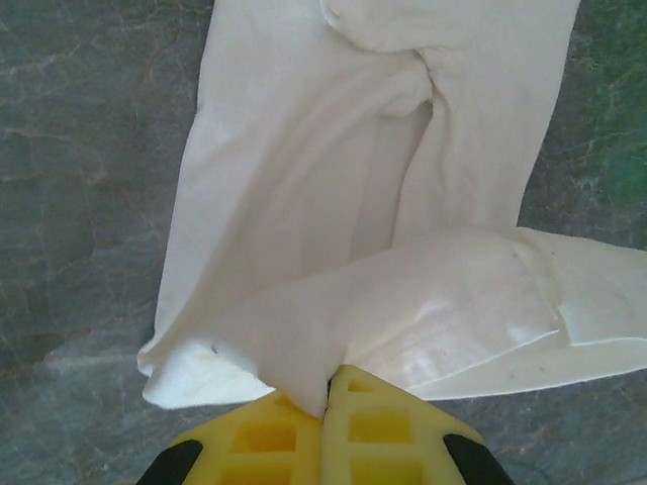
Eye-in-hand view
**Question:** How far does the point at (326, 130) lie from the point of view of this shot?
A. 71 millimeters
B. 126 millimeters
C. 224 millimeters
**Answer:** C

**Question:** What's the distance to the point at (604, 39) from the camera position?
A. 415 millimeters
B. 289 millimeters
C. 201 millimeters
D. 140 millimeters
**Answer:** B

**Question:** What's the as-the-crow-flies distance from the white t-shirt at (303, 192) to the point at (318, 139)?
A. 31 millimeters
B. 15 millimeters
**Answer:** A

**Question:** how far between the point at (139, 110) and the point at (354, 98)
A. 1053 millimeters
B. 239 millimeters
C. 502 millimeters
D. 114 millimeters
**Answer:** D

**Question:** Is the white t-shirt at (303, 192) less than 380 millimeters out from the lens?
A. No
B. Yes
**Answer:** B

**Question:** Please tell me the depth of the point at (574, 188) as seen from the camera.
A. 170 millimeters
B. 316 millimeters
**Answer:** B

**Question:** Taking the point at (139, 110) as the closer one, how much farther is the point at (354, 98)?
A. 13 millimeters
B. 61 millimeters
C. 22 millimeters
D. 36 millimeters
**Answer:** D

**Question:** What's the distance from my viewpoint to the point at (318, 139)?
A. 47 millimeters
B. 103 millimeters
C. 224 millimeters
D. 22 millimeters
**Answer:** C

